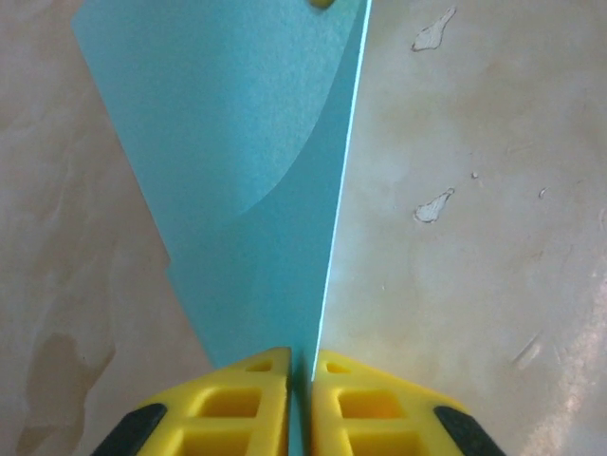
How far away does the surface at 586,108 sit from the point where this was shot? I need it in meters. 0.099 meters.
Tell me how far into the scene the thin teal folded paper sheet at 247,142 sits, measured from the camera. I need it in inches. 4.5 inches.
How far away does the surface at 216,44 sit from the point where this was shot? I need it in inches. 4.8 inches.
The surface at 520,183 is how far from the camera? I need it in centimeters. 9.9 centimeters.
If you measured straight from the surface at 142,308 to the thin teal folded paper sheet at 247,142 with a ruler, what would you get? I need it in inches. 2.4 inches.
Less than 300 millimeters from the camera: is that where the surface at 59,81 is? Yes.
